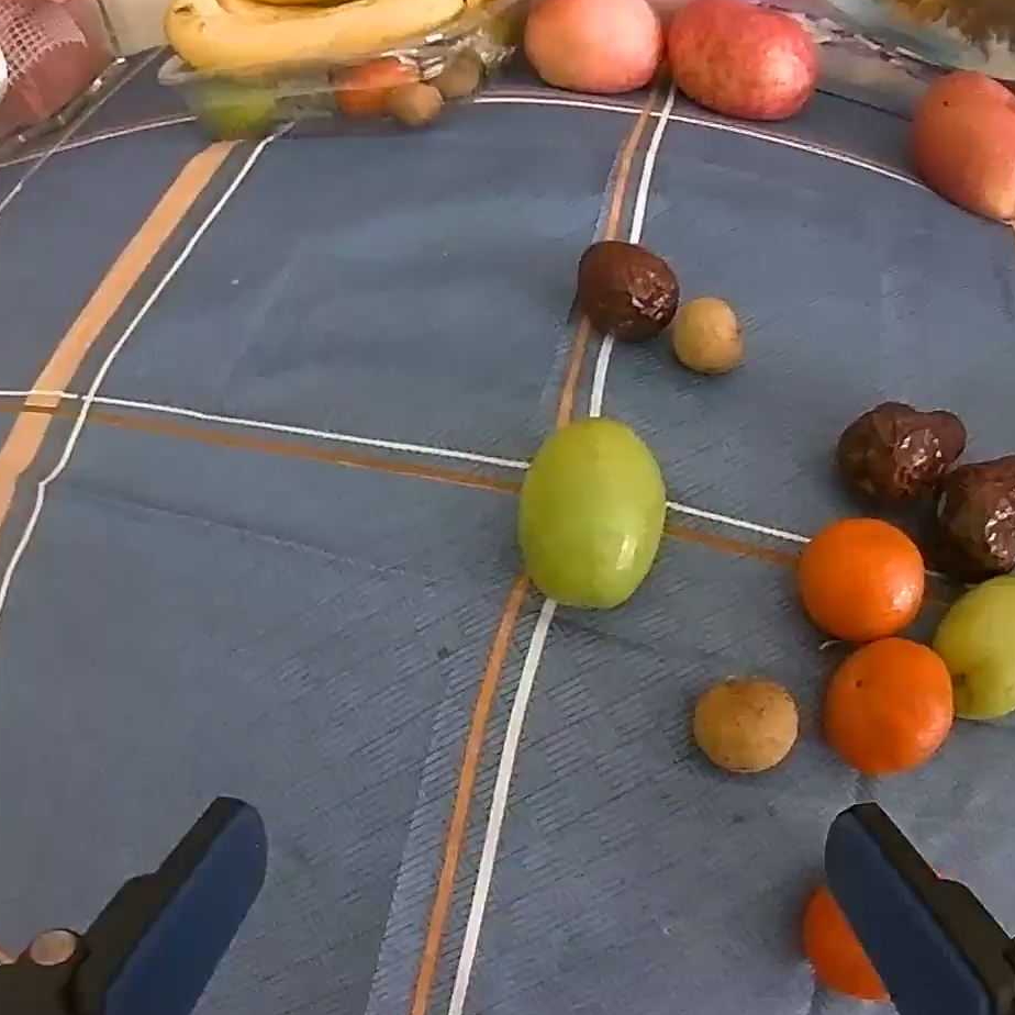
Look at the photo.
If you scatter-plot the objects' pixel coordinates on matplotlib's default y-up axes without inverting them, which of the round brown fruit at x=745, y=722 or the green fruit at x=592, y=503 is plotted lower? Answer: the green fruit
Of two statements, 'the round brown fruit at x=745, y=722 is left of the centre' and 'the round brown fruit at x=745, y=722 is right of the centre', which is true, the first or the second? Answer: the second
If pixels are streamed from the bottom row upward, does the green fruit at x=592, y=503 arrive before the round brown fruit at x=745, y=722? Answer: no
